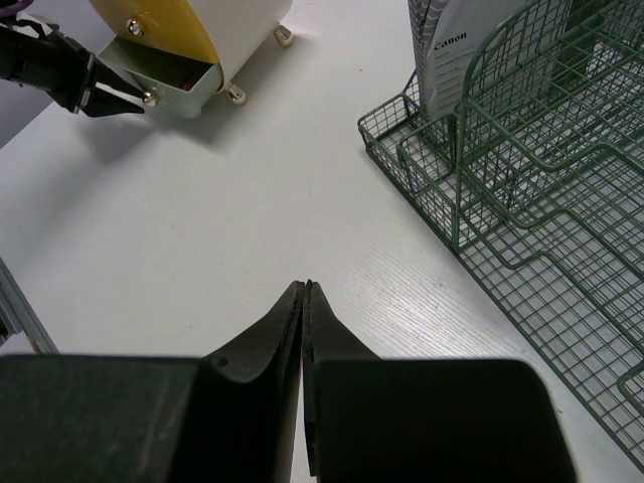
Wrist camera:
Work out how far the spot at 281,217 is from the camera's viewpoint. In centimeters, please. 47 cm
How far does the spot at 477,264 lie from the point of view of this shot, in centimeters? 38 cm
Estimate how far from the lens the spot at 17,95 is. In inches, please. 28 in
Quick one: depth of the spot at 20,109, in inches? 29 in
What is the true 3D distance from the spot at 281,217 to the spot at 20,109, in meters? 0.62 m
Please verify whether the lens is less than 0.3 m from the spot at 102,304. no
